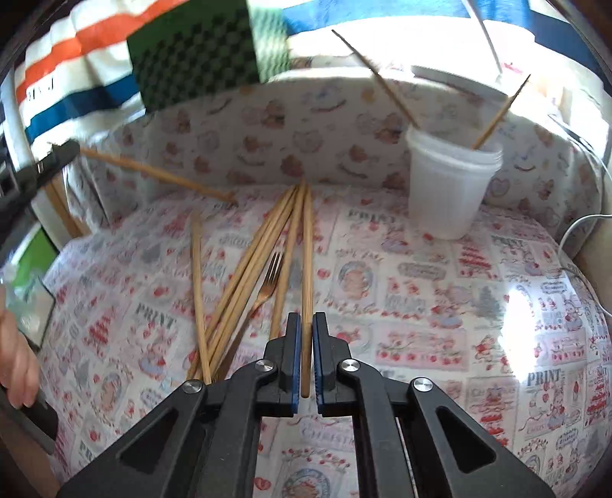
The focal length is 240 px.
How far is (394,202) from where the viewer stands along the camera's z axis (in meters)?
0.258

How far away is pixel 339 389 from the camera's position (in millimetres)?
73

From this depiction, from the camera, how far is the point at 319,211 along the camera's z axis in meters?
0.251

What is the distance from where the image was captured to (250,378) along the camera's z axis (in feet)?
0.238

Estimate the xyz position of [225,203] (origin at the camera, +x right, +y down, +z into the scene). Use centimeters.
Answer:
(-10.5, -7.1, 28.8)

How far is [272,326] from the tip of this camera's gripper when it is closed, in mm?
42

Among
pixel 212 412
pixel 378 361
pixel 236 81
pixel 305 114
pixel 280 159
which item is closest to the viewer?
pixel 212 412

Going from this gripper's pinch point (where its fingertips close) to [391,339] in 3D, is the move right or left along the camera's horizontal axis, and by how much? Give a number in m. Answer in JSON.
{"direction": "right", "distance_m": 0.059}

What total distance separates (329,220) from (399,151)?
0.119 meters

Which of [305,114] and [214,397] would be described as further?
[305,114]

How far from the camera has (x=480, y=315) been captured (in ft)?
0.493

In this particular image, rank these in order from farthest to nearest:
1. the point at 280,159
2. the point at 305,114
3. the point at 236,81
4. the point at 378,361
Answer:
the point at 280,159 > the point at 305,114 > the point at 236,81 > the point at 378,361

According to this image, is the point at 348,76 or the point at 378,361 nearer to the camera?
the point at 378,361

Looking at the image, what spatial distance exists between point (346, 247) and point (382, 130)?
140mm

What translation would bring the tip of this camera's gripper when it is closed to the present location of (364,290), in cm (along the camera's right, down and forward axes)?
(4.5, -1.1, 5.3)

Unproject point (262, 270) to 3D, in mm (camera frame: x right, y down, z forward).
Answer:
(-37, 10, 200)

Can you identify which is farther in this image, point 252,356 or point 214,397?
point 252,356

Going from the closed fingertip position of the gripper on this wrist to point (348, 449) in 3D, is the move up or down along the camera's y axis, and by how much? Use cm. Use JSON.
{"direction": "down", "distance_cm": 7.8}

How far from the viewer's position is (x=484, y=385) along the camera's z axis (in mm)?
112

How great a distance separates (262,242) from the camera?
0.220m

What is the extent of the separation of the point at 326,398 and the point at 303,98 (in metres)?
0.263

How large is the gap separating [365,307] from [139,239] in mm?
295

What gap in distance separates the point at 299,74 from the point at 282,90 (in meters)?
0.028

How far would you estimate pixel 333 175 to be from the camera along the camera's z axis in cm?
28.2

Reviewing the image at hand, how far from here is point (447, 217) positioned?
195mm

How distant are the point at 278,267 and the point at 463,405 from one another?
18.2 cm

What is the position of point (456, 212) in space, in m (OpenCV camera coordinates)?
(0.141, -0.044, 0.186)
